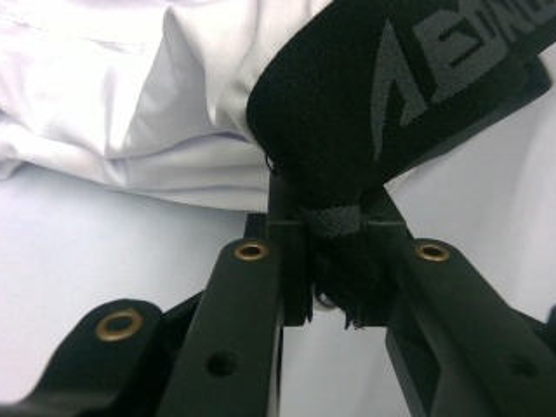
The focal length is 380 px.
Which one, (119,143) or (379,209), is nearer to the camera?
(379,209)

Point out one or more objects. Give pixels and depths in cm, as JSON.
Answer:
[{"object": "white garment", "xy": [98, 105], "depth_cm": 13.1}]

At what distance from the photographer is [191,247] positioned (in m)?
0.143

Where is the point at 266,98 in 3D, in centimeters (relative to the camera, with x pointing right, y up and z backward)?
(-0.2, 2.1, -7.2)

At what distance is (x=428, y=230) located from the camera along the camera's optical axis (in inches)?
5.36

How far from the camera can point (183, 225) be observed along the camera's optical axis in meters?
0.147

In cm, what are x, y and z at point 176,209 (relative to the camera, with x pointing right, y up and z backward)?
(-4.0, 0.0, -15.0)

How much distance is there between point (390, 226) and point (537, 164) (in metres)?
0.103

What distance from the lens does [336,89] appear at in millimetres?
73

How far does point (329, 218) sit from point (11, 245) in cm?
13.5

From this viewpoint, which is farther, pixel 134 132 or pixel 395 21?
pixel 134 132

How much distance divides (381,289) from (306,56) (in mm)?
51

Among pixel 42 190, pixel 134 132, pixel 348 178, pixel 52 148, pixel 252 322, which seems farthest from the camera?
pixel 42 190

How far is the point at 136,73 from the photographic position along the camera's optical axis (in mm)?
138

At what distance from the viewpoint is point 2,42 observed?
14.9 cm

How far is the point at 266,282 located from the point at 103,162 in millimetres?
87

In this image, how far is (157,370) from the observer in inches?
2.32

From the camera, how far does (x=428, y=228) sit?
136mm
